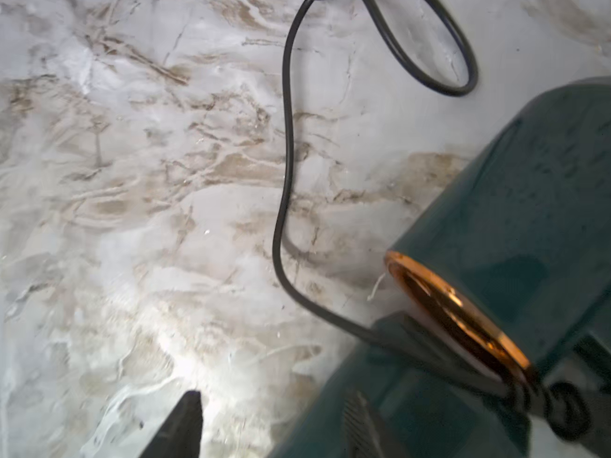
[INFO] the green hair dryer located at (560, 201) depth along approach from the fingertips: 4.6 centimeters.
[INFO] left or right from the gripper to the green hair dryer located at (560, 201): Right.
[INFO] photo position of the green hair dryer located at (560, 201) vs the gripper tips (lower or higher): Higher.
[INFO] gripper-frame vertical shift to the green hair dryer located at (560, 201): Up 4.4 centimeters.
